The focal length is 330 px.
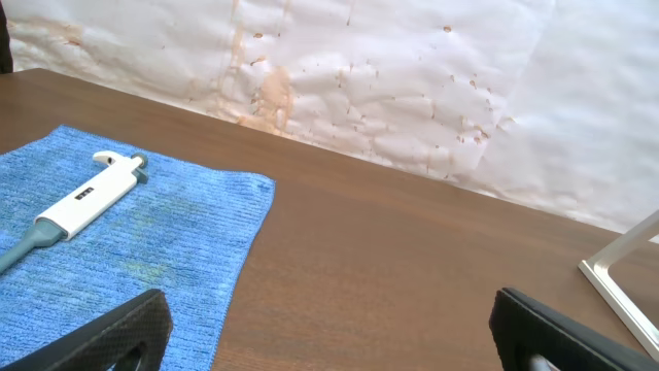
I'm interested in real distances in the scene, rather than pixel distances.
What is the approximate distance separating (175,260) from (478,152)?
532 mm

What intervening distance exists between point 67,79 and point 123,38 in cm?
12.8

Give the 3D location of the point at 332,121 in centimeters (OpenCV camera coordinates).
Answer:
(1.8, -11.9, 60.5)

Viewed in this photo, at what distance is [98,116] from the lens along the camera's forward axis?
1.649 ft

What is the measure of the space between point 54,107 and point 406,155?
57.3cm

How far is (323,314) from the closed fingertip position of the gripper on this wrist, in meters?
0.224

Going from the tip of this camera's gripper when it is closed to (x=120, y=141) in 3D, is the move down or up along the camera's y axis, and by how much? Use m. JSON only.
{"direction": "up", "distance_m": 0.098}

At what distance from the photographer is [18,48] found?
0.593 meters

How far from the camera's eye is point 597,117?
0.569m

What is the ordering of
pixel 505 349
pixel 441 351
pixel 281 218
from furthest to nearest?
1. pixel 281 218
2. pixel 441 351
3. pixel 505 349

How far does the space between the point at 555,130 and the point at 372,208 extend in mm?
375

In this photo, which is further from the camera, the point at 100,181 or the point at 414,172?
the point at 414,172

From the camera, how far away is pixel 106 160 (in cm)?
39.5

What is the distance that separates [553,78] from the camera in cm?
54.7

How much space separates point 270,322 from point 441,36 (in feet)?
1.623

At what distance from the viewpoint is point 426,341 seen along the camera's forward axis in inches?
12.17

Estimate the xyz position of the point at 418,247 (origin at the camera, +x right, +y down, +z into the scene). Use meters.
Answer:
(0.125, 0.079, 0.433)

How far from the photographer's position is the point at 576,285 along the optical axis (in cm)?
45.4

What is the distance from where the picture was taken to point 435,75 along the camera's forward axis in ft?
1.830

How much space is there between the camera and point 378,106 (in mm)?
587

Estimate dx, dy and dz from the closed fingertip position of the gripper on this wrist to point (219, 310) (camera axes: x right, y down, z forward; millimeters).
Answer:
(-86, 67, 181)

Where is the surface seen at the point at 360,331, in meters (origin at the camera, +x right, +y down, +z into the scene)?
(0.035, 0.130, 0.300)

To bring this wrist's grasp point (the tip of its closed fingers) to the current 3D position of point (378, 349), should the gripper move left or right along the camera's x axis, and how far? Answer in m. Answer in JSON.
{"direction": "right", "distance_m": 0.048}

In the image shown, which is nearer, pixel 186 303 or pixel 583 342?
pixel 583 342

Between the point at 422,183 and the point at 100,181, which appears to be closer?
the point at 100,181

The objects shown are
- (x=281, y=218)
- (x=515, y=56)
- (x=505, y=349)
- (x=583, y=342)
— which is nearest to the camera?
(x=583, y=342)

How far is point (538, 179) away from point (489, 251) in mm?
252
